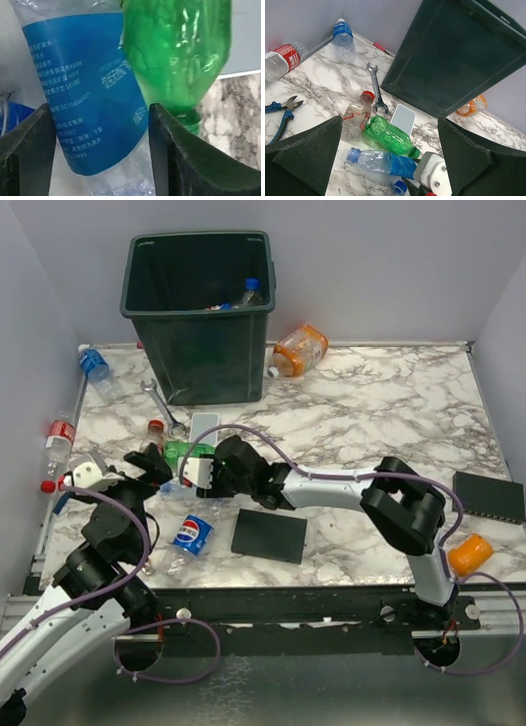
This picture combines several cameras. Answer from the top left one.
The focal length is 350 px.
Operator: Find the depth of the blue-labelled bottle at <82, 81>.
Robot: Approximately 13.5 cm.
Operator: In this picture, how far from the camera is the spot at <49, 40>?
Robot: Approximately 12.9 cm.
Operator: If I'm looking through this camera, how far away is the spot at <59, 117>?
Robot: Approximately 13.7 cm.
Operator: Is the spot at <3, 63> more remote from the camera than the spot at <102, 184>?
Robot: Yes.
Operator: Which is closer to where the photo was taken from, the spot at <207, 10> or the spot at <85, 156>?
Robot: The spot at <85, 156>.
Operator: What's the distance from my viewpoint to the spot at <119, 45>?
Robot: Approximately 14.9 cm.
